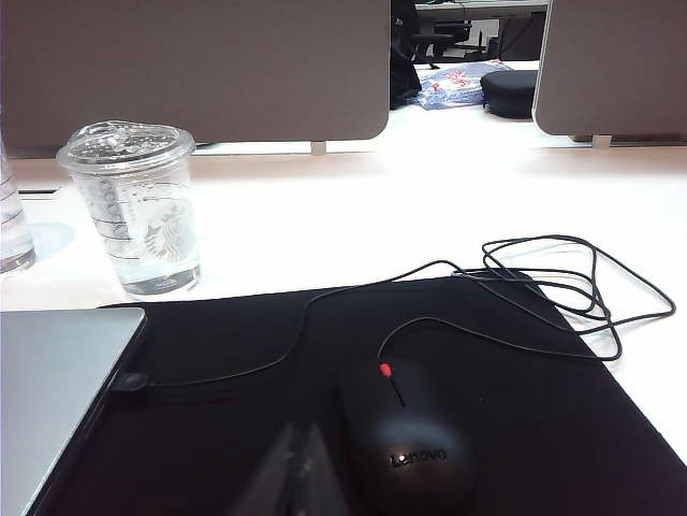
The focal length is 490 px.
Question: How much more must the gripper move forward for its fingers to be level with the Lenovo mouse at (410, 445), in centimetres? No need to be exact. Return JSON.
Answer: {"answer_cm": 9}

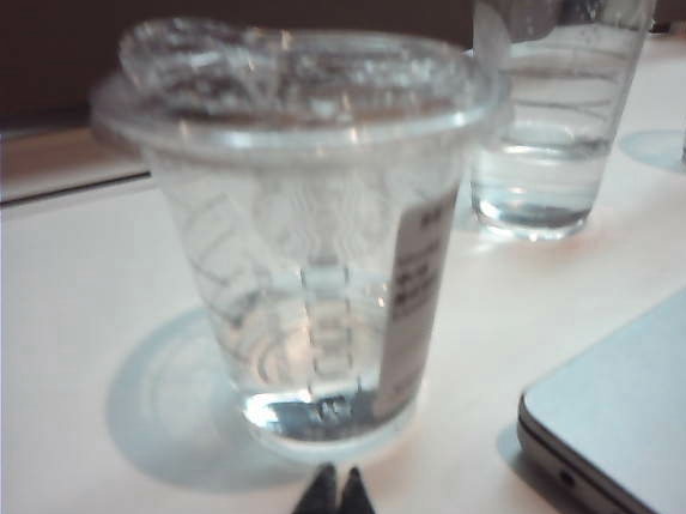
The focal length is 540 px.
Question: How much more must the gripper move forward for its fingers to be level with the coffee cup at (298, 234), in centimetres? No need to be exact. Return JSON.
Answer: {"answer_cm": 4}

